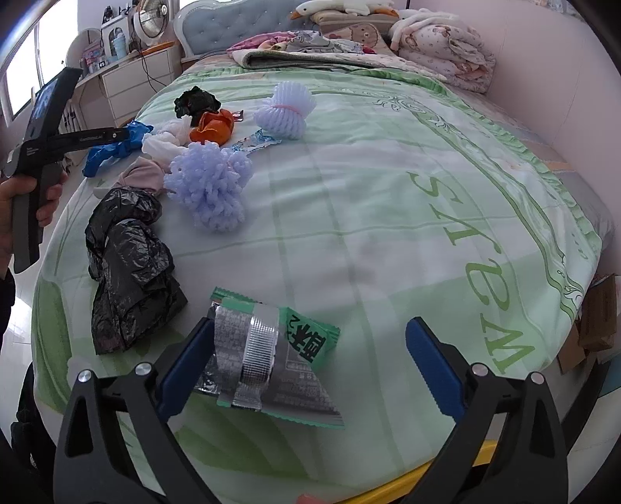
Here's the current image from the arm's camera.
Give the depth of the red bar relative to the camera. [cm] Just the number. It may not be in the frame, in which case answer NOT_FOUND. NOT_FOUND
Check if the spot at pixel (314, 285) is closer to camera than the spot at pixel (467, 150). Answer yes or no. Yes.
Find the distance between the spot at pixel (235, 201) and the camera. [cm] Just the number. 15.4
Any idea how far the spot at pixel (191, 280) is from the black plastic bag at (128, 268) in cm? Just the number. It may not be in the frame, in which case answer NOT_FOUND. 4.4
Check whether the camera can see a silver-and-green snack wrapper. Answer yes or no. Yes.
